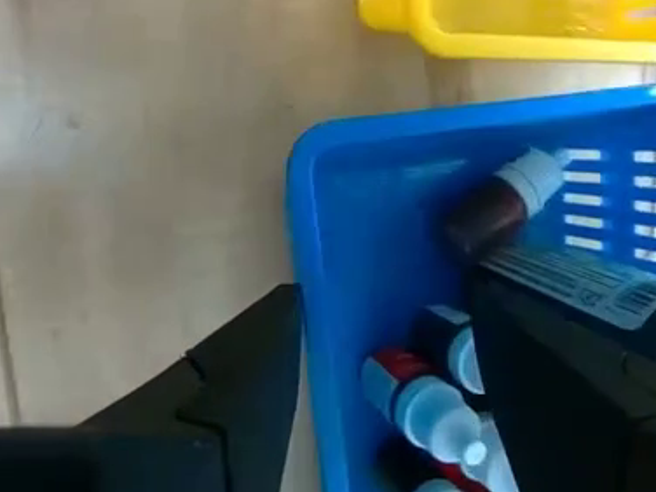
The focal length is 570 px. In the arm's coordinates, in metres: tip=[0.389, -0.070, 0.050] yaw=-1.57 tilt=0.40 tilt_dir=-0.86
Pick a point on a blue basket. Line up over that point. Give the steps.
Blue basket: at (367, 205)
Spot straight below the gripper: (320, 263)
Gap right in the image ≈ 0.014 m
Gap up in the image ≈ 0.017 m
Image right, in the arm's axes = (cos(yaw), sin(yaw)) = (cos(-1.57), sin(-1.57)) = (0.001, -1.000)
Image up, in the arm's axes = (-sin(yaw), cos(yaw)) = (1.000, 0.001)
Move = gap right · image right + gap up · image up = 0.014 · (0.001, -1.000) + 0.017 · (1.000, 0.001) = (0.017, -0.014) m
New position = tip + move = (0.389, -0.070) + (0.017, -0.014) = (0.406, -0.084) m
Length of the move = √(0.017² + (-0.014)²) = 0.022 m
Lined up already (within 0.02 m)? 0.022 ≥ 0.02, so no
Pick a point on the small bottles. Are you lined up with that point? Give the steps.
Small bottles: at (609, 299)
Spot straight below the gripper: (320, 263)
Gap right in the image ≈ 0.054 m
Gap up in the image ≈ -0.001 m
Image right, in the arm's axes = (cos(yaw), sin(yaw)) = (cos(-1.57), sin(-1.57)) = (0.001, -1.000)
Image up, in the arm's axes = (-sin(yaw), cos(yaw)) = (1.000, 0.001)
Move = gap right · image right + gap up · image up = 0.054 · (0.001, -1.000) + (-0.001) · (1.000, 0.001) = (-0.001, -0.054) m
New position = tip + move = (0.389, -0.070) + (-0.001, -0.054) = (0.388, -0.124) m
Length of the move = √((-0.001)² + (-0.054)²) = 0.054 m
Lined up (within 0.02 m)? 0.054 ≥ 0.02, so no
